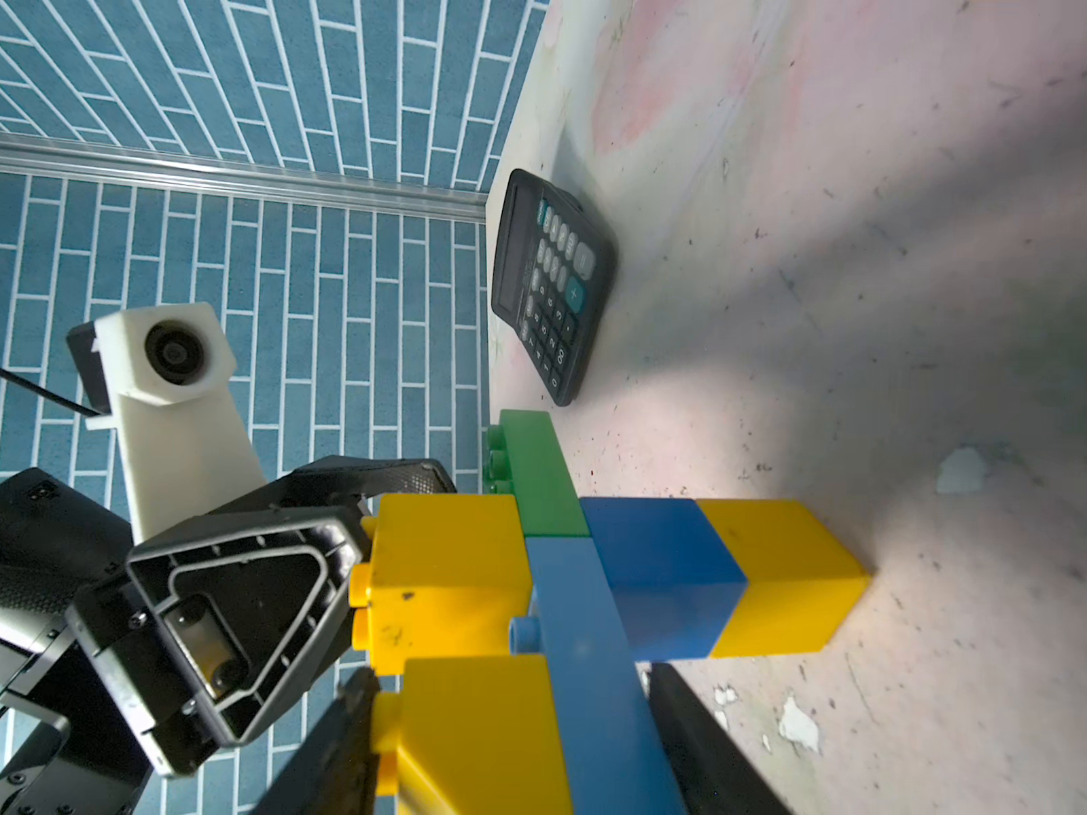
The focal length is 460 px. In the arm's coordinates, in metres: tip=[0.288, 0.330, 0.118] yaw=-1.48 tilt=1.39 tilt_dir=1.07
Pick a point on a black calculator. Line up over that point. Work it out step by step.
Black calculator: pixel (553, 281)
Going straight down, the gripper lands at: (919, 649)
Gap right in the picture ≈ -0.206 m
Gap up in the picture ≈ 0.173 m
Picture right, in the arm's axes = (cos(yaw), sin(yaw)) = (cos(-1.48), sin(-1.48)) = (0.091, -0.996)
Picture up, in the arm's axes = (-sin(yaw), cos(yaw)) = (0.996, 0.091)
Move = gap right · picture right + gap up · picture up = -0.206 · (0.091, -0.996) + 0.173 · (0.996, 0.091) = (0.154, 0.221) m
Target = tip + move = (0.288, 0.330) + (0.154, 0.221) = (0.442, 0.551) m
Distance to move = √(0.154² + 0.221²) = 0.269 m
Lined up to begin with (within 0.02 m)? 0.269 ≥ 0.02, so no
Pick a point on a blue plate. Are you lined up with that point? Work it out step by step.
Blue plate: pixel (594, 678)
Going straight down, the gripper lands at: (919, 649)
Gap right in the picture ≈ 0.014 m, after correcting for the viewing angle (in raw pixels, the point is left of the landing spot)
Gap up in the picture ≈ 0.006 m, after correcting for the viewing angle (in raw pixels, the point is below the landing spot)
Picture right, in the arm's axes = (cos(yaw), sin(yaw)) = (cos(-1.48), sin(-1.48)) = (0.091, -0.996)
Picture up, in the arm's axes = (-sin(yaw), cos(yaw)) = (0.996, 0.091)
Move = gap right · picture right + gap up · picture up = 0.014 · (0.091, -0.996) + 0.006 · (0.996, 0.091) = (0.007, -0.013) m
Target = tip + move = (0.288, 0.330) + (0.007, -0.013) = (0.295, 0.317) m
Distance to move = √(0.007² + (-0.013)²) = 0.015 m
Lined up (within 0.02 m)? 0.015 < 0.02, so yes
